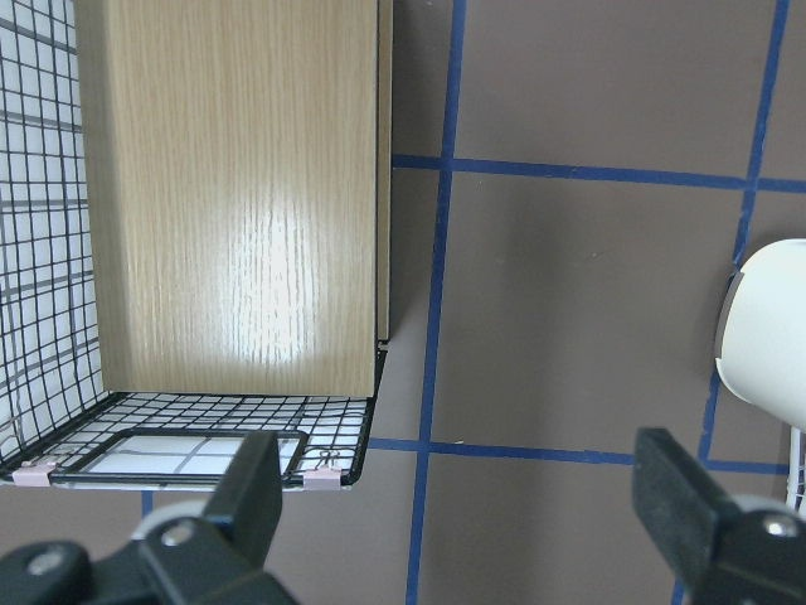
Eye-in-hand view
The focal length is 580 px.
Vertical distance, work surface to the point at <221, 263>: 7.8 centimetres
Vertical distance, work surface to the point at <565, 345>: 0.0 centimetres
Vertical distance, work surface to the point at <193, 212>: 7.8 centimetres
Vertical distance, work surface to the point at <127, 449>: 12.8 centimetres
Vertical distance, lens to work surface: 47.6 centimetres
